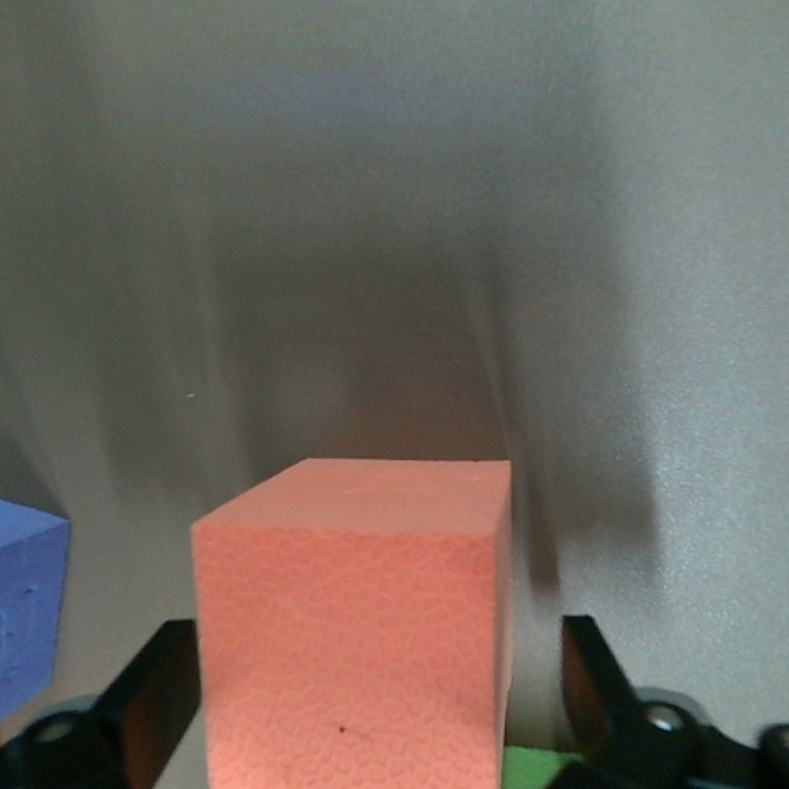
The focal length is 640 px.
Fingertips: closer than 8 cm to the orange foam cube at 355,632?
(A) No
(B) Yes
B

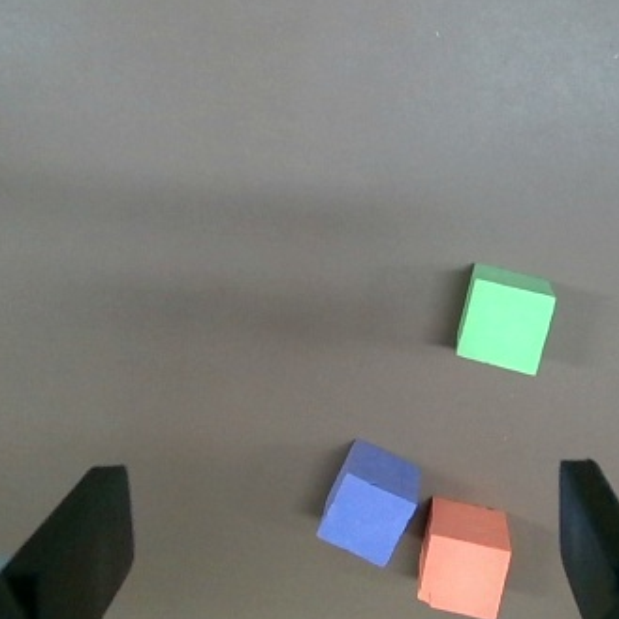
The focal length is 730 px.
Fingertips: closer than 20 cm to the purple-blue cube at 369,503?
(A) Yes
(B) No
B

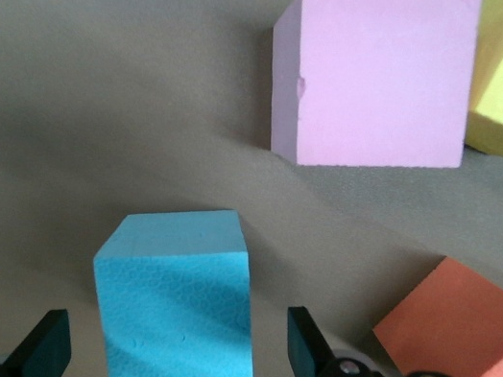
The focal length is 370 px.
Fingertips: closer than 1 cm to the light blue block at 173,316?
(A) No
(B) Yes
A

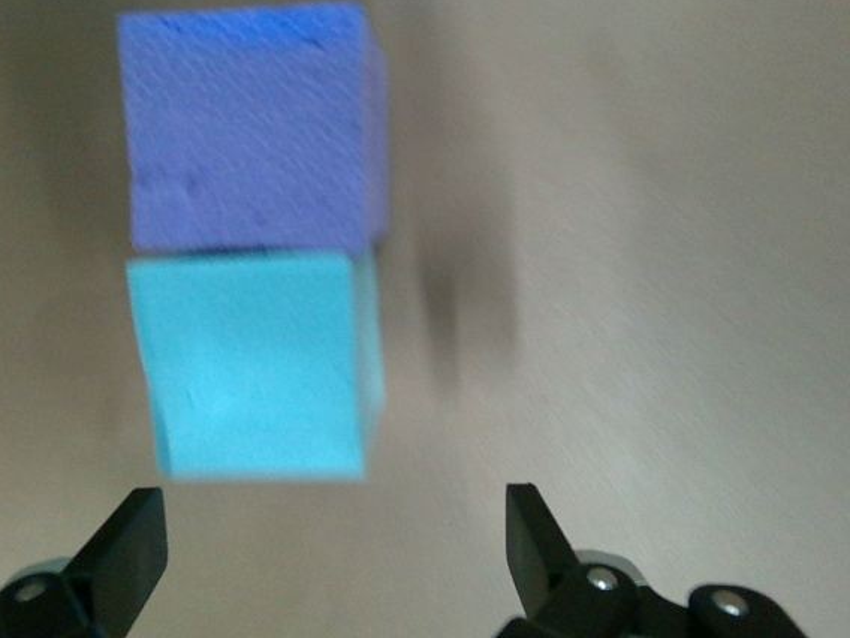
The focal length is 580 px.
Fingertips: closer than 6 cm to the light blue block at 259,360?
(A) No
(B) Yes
B

